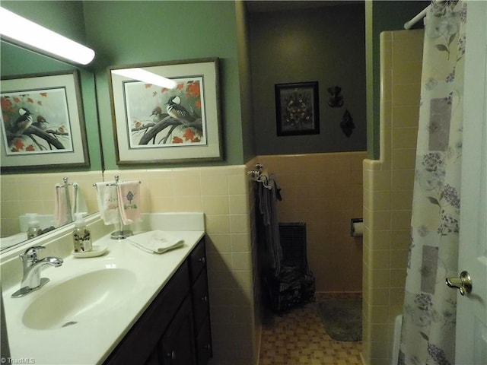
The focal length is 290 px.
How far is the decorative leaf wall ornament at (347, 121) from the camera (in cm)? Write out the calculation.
Edge pixels: (343, 111), (351, 136)
Real size ≈ 21.5 cm
Apparent size = sqrt((351 - 343)^2 + (136 - 111)^2) = 26 px
Distance = focal length * real size / apparent size = 290 * 21.5 / 26 = 239.8 cm
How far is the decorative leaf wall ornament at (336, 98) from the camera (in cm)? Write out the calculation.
Edge pixels: (335, 85), (335, 107)
Real size ≈ 18.6 cm
Apparent size = 107 - 85 = 22 px
Distance = focal length * real size / apparent size = 290 * 18.6 / 22 = 245.2 cm
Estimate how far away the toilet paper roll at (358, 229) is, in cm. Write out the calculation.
Edge pixels: (357, 222), (357, 237)
Real size ≈ 12.4 cm
Apparent size = 237 - 222 = 15 px
Distance = focal length * real size / apparent size = 290 * 12.4 / 15 = 239.7 cm
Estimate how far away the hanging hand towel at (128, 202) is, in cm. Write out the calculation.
Edge pixels: (128, 180), (128, 225)
Real size ≈ 24.8 cm
Apparent size = 225 - 180 = 45 px
Distance = focal length * real size / apparent size = 290 * 24.8 / 45 = 159.8 cm
